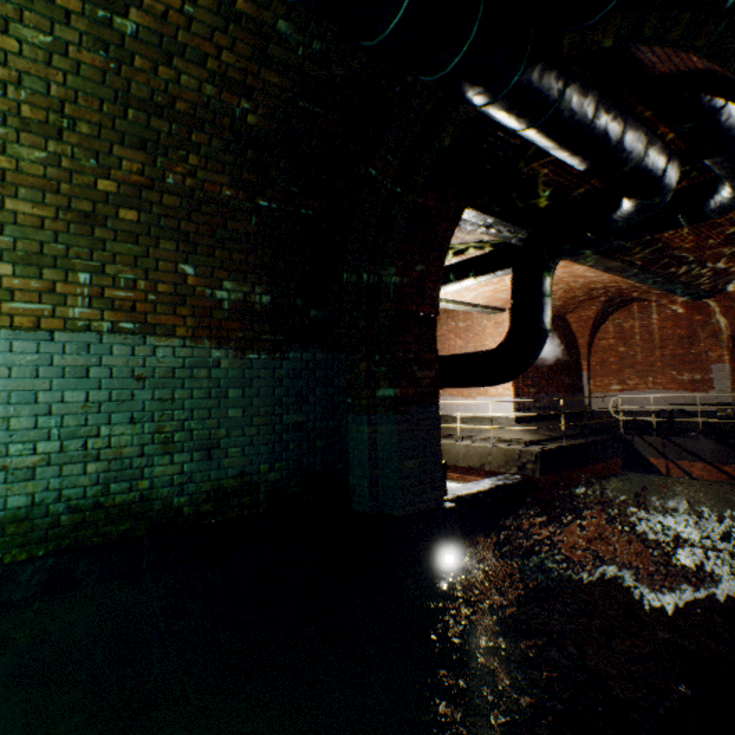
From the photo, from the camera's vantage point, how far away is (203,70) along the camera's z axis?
135 inches

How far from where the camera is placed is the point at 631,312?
16490mm

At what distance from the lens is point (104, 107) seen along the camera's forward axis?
331cm

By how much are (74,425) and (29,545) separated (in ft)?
2.88

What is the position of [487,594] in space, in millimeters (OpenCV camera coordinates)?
(1079, 2024, 3983)

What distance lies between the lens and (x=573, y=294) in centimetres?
1472

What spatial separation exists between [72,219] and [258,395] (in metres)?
2.08

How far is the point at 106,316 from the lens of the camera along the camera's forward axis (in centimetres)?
365

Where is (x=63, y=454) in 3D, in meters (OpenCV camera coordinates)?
(-2.29, 0.65, 3.45)

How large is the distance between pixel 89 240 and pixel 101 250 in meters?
0.11

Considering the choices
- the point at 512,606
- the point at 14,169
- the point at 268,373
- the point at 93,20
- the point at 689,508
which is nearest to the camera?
the point at 93,20

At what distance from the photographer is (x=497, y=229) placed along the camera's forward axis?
7.30 meters

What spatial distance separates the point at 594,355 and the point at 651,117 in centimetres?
1407

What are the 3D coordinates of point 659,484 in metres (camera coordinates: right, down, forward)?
(9.22, 3.69, 13.77)

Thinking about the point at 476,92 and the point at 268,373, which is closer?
the point at 476,92

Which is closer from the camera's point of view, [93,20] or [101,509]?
[93,20]

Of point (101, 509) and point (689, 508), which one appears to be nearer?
point (101, 509)

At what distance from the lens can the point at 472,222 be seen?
6977mm

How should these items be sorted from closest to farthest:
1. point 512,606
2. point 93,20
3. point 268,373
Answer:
point 93,20, point 512,606, point 268,373

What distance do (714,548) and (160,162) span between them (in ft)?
53.5

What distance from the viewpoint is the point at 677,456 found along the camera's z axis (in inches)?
524

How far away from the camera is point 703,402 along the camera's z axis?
48.1 feet

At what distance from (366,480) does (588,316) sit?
15.1 m
